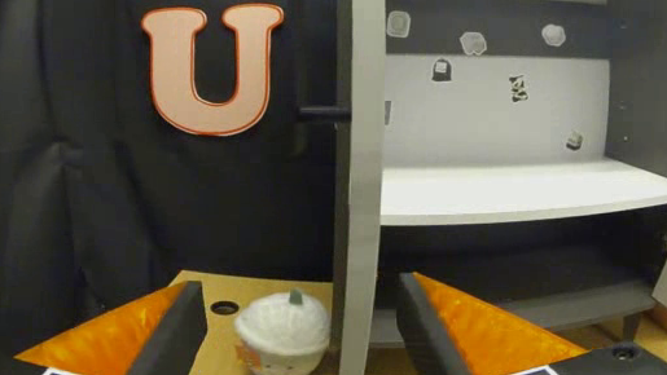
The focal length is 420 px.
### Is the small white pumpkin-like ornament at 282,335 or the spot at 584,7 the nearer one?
the spot at 584,7

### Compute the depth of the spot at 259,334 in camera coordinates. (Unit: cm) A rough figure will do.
approx. 92 cm

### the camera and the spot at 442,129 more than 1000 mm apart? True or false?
false

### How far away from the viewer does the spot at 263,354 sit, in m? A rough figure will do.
approx. 0.91 m

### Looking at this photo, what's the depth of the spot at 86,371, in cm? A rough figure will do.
approx. 9 cm

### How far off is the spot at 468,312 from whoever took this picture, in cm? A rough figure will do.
approx. 14 cm

